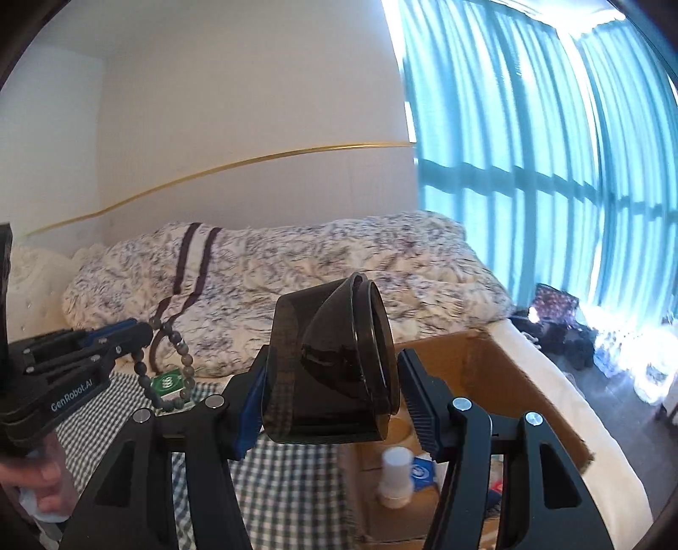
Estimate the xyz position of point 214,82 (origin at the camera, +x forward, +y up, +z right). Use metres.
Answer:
(0.991, 1.111, -0.682)

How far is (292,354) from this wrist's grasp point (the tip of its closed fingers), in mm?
37

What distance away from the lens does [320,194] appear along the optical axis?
119.8cm

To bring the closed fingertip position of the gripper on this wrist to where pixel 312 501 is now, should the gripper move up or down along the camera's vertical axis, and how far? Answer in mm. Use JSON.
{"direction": "down", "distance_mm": 263}

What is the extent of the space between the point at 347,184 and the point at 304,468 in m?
1.15

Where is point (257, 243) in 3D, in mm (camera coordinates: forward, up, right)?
(964, 157, -309)

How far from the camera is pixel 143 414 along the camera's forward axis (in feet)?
0.19

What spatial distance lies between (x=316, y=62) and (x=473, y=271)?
4.037ft

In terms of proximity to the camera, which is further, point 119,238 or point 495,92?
point 119,238

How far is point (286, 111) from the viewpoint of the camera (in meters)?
1.06

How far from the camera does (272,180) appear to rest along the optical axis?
1173mm

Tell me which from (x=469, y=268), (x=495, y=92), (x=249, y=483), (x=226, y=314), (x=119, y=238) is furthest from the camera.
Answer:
(x=119, y=238)

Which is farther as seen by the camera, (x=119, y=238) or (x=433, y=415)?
(x=119, y=238)

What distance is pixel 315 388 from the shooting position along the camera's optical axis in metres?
0.09

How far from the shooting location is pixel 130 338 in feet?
0.46

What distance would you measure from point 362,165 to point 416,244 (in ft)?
2.05

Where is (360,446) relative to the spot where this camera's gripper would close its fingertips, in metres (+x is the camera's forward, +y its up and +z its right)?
(0.216, -0.213, 0.032)

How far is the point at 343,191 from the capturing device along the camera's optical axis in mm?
1195

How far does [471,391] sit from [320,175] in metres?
1.10

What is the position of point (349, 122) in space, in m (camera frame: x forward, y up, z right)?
(1.082, 0.779, 0.051)

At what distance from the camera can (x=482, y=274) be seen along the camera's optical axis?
60.4cm

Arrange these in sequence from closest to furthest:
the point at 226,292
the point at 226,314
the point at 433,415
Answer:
the point at 433,415 < the point at 226,314 < the point at 226,292

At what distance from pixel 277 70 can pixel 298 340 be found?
145.2cm

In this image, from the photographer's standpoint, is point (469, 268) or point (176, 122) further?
point (176, 122)

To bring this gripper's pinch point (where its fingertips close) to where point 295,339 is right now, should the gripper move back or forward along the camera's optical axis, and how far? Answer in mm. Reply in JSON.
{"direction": "back", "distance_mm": 26}

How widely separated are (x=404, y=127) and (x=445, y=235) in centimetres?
68.5

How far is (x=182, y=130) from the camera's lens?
1.08 meters
